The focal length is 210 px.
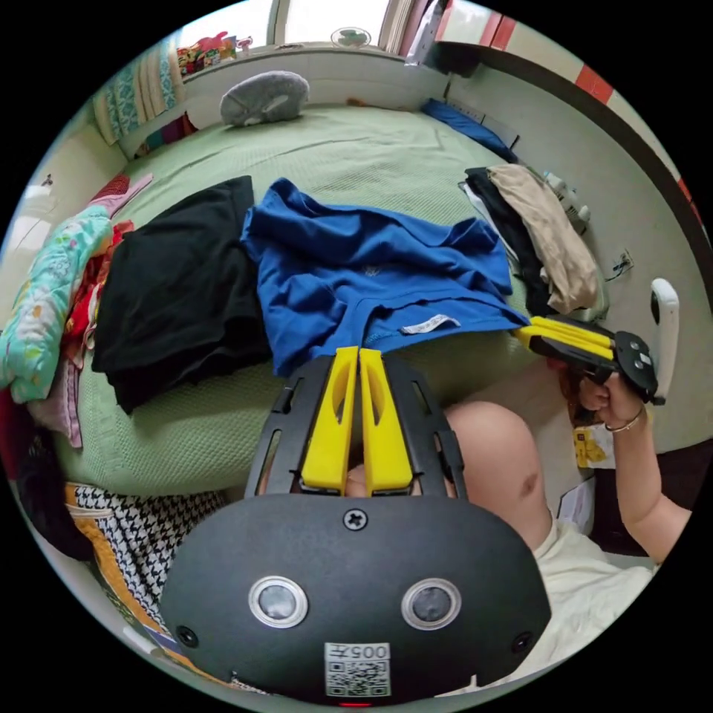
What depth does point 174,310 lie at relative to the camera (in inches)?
9.56

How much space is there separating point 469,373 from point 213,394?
1.532 ft

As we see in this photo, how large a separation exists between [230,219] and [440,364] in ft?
1.563

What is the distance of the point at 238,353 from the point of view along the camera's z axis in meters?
0.255

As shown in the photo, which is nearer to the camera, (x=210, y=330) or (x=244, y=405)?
(x=210, y=330)

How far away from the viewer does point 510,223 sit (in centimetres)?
38.8

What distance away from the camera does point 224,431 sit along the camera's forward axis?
0.290 m

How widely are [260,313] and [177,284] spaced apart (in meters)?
0.171

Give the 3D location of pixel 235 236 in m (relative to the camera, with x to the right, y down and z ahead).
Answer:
(-0.212, -0.215, 0.284)

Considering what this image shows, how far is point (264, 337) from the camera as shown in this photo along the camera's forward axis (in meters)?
0.269

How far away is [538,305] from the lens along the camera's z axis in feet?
1.228

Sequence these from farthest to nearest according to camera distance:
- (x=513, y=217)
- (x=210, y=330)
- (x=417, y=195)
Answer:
1. (x=417, y=195)
2. (x=513, y=217)
3. (x=210, y=330)

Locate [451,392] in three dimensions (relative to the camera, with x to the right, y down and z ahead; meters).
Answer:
(0.177, 0.059, 0.375)

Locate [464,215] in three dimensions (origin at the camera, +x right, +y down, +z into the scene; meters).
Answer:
(0.295, -0.408, 0.452)

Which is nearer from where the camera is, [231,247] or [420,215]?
[231,247]

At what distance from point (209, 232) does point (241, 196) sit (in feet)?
0.451

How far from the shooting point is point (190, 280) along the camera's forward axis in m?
0.260

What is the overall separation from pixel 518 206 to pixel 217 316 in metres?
0.694

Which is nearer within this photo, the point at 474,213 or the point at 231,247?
the point at 231,247

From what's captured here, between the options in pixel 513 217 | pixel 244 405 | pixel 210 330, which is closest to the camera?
pixel 210 330

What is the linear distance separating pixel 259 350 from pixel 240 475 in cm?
24.3

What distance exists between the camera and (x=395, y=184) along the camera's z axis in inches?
18.16

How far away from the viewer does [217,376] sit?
0.284 meters
